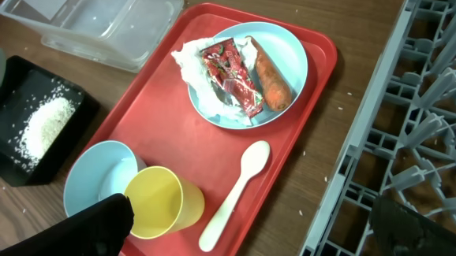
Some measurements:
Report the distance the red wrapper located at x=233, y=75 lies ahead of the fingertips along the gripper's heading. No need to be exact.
293 millimeters

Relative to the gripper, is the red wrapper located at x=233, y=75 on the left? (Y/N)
Y

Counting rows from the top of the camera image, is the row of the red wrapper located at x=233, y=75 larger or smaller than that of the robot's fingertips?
smaller

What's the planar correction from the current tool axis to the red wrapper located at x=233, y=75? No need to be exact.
left by 27 millimeters; down by 34 millimeters

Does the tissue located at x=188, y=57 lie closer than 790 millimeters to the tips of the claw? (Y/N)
Y

